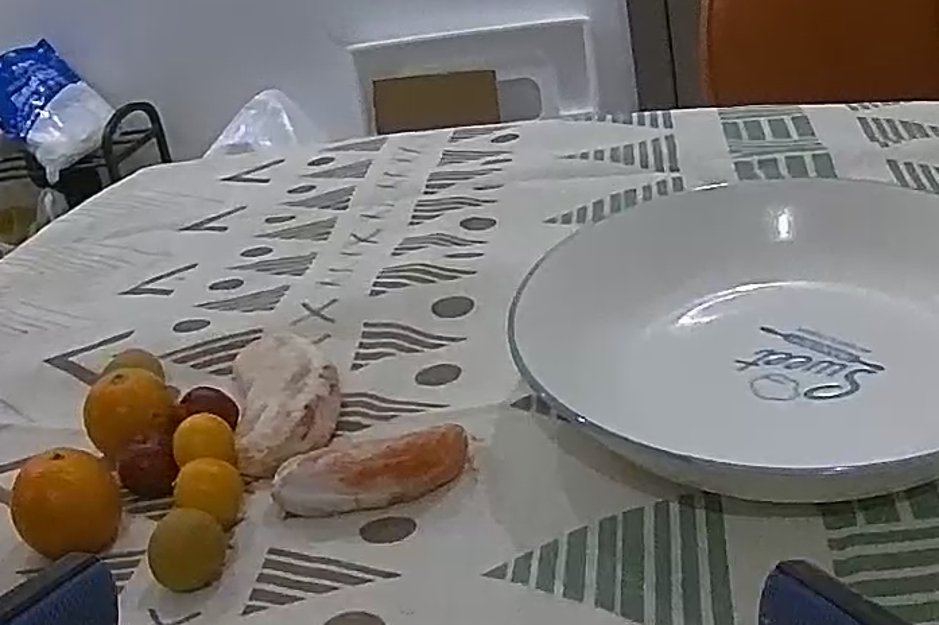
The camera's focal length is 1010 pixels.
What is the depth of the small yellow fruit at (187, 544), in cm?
33.3
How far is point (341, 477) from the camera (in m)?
0.329
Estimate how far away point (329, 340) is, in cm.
44.1
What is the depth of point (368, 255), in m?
0.507
